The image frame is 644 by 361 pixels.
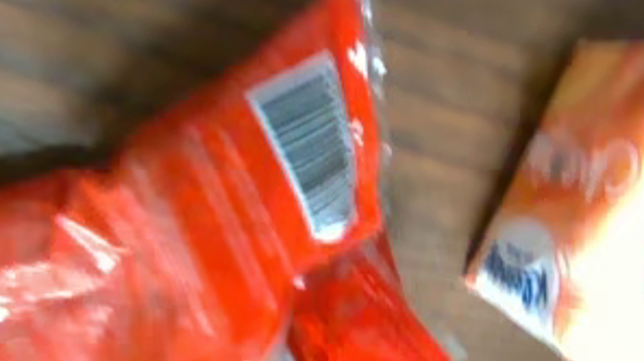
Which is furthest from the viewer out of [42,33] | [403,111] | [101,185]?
[403,111]

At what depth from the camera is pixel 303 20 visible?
0.162m

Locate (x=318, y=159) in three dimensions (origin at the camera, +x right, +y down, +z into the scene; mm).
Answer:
(-1, -4, 158)

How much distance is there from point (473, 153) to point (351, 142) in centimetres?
5.6

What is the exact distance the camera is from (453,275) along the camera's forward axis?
8.46 inches

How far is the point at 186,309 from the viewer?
0.497ft

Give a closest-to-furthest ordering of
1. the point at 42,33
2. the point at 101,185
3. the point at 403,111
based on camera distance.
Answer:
the point at 101,185 < the point at 42,33 < the point at 403,111

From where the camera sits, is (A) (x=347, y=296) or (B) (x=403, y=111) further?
(B) (x=403, y=111)

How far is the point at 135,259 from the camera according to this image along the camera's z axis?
0.151 metres

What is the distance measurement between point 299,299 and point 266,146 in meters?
0.038

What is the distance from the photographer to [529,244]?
0.188m

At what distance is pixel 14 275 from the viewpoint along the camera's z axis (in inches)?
5.85

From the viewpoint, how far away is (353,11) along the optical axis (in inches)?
6.47

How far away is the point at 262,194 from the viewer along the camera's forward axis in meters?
0.153

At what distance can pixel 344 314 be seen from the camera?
0.567ft

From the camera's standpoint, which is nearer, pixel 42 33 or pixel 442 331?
pixel 42 33

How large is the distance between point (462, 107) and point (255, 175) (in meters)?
0.075

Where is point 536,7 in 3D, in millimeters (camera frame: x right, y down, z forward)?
(55, -46, 203)

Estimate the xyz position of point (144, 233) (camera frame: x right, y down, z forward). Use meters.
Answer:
(-0.039, 0.012, 0.151)

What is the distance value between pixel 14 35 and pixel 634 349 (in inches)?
6.49

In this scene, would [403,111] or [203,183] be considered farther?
[403,111]

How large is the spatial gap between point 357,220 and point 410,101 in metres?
0.046
